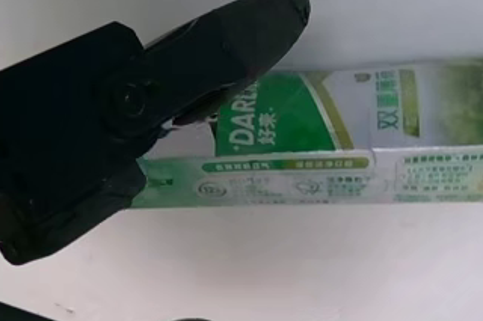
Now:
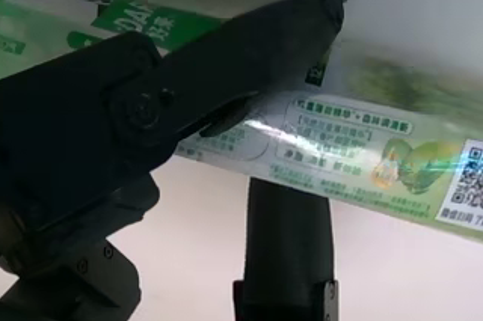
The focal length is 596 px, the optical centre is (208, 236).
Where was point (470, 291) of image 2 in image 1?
out of view
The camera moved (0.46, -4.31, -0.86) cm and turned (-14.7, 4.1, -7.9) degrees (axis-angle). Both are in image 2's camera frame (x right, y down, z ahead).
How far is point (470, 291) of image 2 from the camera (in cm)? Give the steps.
Match in image 1: out of view, so can't triangulate
Depth by eye ≈ 27.5 cm
